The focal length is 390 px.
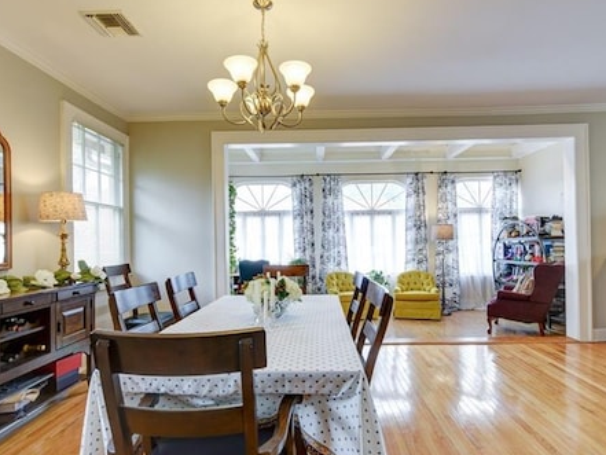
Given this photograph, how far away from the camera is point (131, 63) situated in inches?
127

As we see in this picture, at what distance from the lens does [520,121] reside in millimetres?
4459

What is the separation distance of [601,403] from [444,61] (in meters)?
2.81

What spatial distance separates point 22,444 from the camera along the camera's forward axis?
2297mm

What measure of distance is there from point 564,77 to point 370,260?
14.6ft

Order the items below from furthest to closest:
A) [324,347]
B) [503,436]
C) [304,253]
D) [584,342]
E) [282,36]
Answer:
1. [304,253]
2. [584,342]
3. [282,36]
4. [503,436]
5. [324,347]

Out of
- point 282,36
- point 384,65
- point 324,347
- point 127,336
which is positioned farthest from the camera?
point 384,65

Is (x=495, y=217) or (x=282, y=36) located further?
(x=495, y=217)

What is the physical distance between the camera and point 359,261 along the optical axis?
7.47m

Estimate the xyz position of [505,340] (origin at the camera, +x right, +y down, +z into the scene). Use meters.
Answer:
(2.36, 1.32, 4.54)

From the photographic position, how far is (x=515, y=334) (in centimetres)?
519

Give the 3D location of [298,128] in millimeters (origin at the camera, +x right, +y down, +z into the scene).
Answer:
(-46, -1120, 4537)

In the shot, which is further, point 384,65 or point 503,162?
point 503,162

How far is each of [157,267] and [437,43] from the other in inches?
140

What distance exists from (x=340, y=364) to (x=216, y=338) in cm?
58

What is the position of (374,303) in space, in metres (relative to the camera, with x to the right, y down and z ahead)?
(0.35, 0.37, 1.91)

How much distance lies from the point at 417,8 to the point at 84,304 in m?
3.12

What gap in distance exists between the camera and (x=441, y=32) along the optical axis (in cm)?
280

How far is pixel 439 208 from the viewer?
7.32 metres

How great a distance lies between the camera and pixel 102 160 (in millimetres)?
4108

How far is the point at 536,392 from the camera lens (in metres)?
2.94

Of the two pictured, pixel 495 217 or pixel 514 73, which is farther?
pixel 495 217

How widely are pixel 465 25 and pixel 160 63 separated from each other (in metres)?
2.30
